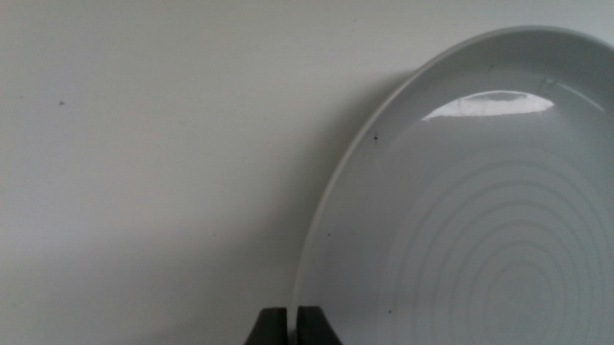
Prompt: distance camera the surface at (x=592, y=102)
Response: about 16.5 centimeters

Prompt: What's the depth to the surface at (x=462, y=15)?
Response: about 15.8 centimeters

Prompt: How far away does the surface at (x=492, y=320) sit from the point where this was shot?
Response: about 15.7 centimeters

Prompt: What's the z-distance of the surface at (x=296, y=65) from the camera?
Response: about 14.2 centimeters

